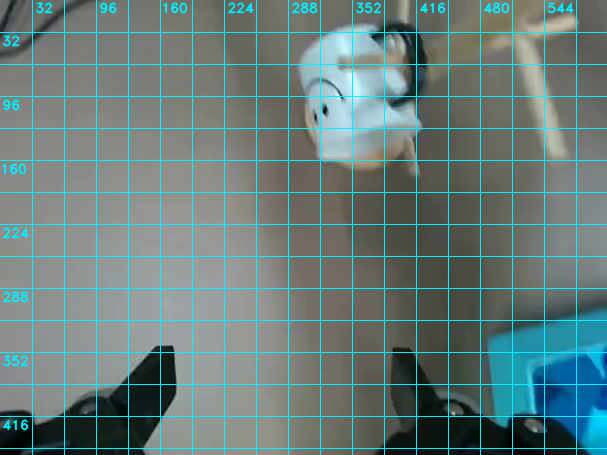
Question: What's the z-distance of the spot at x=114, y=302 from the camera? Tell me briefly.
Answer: I'd estimate 0.485 m.

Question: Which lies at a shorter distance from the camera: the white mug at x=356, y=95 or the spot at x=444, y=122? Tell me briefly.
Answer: The white mug at x=356, y=95, by the look of it.

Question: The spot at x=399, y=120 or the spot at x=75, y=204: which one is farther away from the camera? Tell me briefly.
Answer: The spot at x=75, y=204 is more distant.

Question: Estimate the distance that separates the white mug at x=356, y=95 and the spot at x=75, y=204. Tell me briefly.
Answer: I get 0.383 m.

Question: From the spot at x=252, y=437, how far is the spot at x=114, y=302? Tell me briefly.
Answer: About 0.277 m.

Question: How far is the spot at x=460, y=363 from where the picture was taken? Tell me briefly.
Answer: 0.572 m.

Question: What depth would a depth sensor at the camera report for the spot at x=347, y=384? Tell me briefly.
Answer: Roughly 0.548 m from the viewpoint.

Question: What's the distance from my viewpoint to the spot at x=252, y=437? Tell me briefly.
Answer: Estimated at 0.536 m.

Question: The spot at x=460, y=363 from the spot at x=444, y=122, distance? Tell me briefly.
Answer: Approximately 0.368 m.

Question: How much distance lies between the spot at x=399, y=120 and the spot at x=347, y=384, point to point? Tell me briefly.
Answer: Roughly 0.405 m in a straight line.

